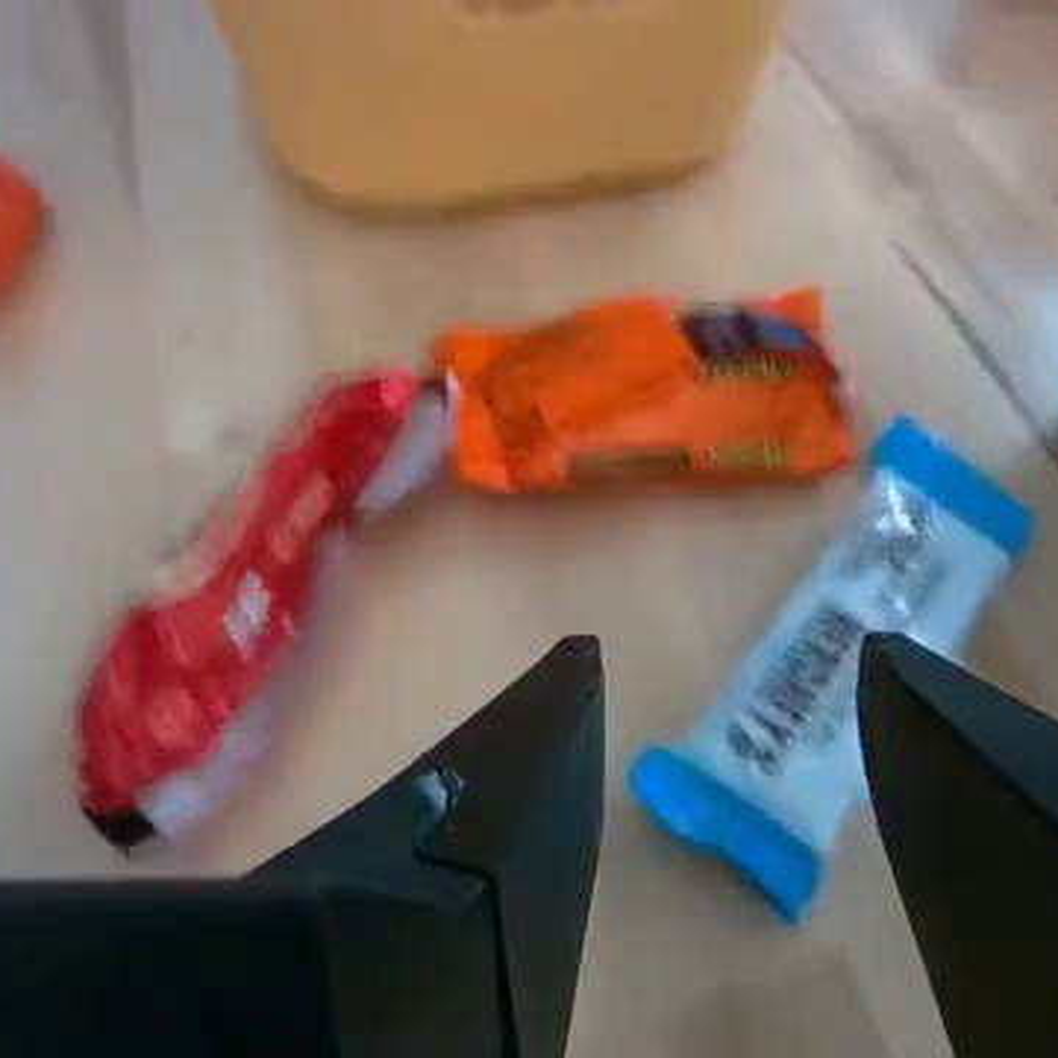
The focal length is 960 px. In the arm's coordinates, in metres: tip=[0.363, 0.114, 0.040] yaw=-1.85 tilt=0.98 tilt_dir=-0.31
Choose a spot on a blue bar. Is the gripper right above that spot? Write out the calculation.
Blue bar: pixel (827, 697)
Spot straight below the gripper: (727, 803)
Error right in the picture ≈ 0.016 m
Error up in the picture ≈ 0.016 m
Picture right, in the arm's axes = (cos(yaw), sin(yaw)) = (cos(-1.85), sin(-1.85)) = (-0.276, -0.961)
Picture up, in the arm's axes = (-sin(yaw), cos(yaw)) = (0.961, -0.276)
Move = error right × picture right + error up × picture up = 0.016 × (-0.276, -0.961) + 0.016 × (0.961, -0.276) = (0.011, -0.020) m
Target = tip + move = (0.363, 0.114) + (0.011, -0.020) = (0.374, 0.094) m
Length of the move = √(0.011² + (-0.020)²) = 0.023 m
Lined up (within 0.02 m)? 0.023 ≥ 0.02, so no
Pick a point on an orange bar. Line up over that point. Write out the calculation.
Orange bar: pixel (648, 395)
Spot straight below the gripper: (727, 803)
Error right in the picture ≈ -0.013 m
Error up in the picture ≈ 0.073 m
Picture right, in the arm's axes = (cos(yaw), sin(yaw)) = (cos(-1.85), sin(-1.85)) = (-0.276, -0.961)
Picture up, in the arm's axes = (-sin(yaw), cos(yaw)) = (0.961, -0.276)
Move = error right × picture right + error up × picture up = -0.013 × (-0.276, -0.961) + 0.073 × (0.961, -0.276) = (0.074, -0.008) m
Target = tip + move = (0.363, 0.114) + (0.074, -0.008) = (0.437, 0.106) m
Length of the move = √(0.074² + (-0.008)²) = 0.074 m
Lined up before the move (within 0.02 m)? 0.074 ≥ 0.02, so no
